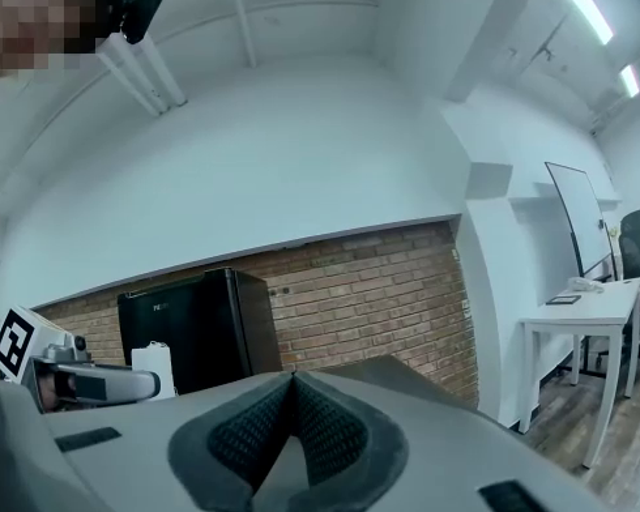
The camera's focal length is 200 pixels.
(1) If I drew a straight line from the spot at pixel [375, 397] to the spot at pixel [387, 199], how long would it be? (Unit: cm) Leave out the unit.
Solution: 107.5
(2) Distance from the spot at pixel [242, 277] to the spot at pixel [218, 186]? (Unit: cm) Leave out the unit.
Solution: 74.4
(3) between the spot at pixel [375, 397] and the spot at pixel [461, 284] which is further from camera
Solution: spot at pixel [461, 284]
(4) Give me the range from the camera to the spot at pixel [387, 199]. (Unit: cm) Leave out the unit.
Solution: 102.5
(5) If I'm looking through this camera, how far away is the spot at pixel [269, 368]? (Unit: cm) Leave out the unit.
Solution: 55.7
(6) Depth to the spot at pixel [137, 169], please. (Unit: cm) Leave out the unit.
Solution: 101.2
